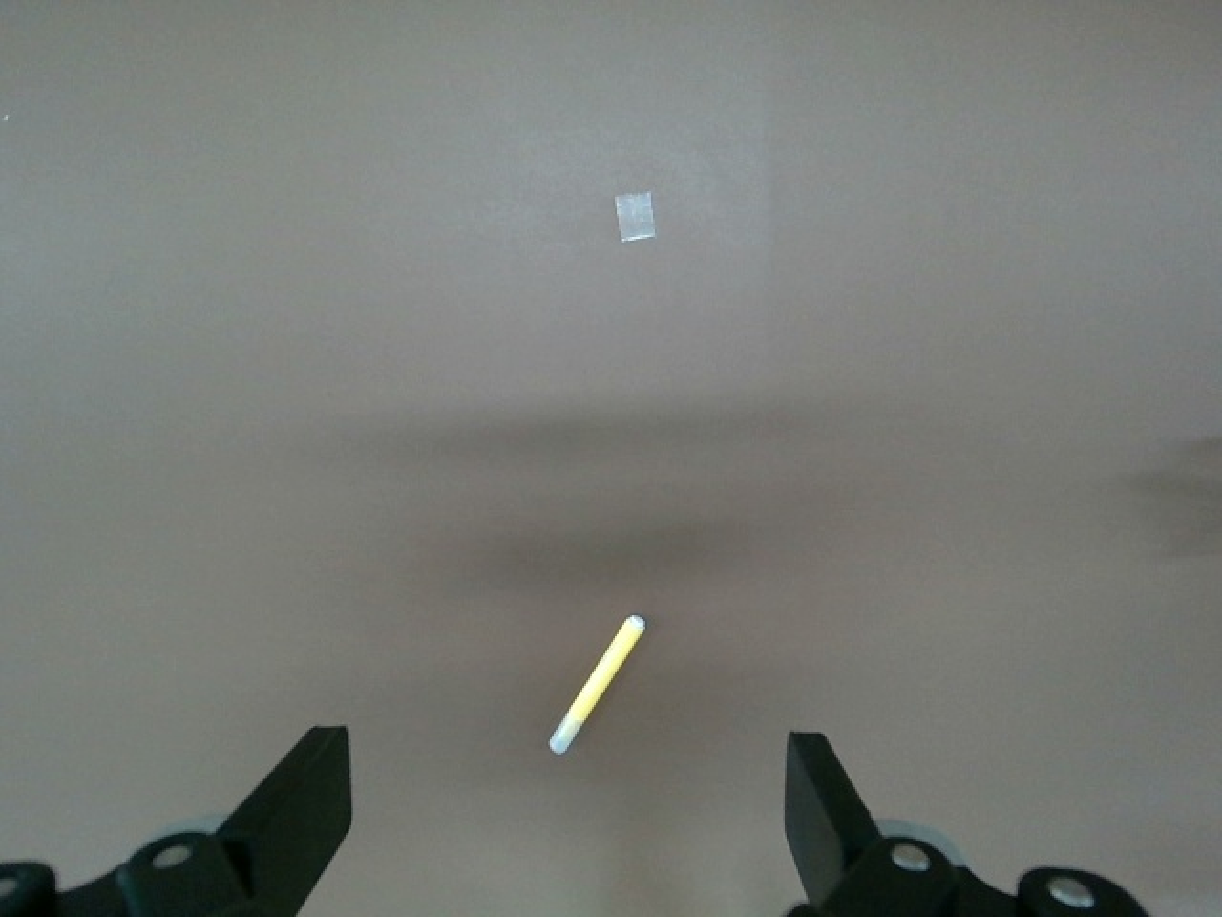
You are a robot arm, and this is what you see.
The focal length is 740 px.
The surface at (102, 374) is 0.0 cm above the tabletop.
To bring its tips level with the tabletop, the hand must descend 38.9 cm.
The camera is 53.3 cm above the tabletop.
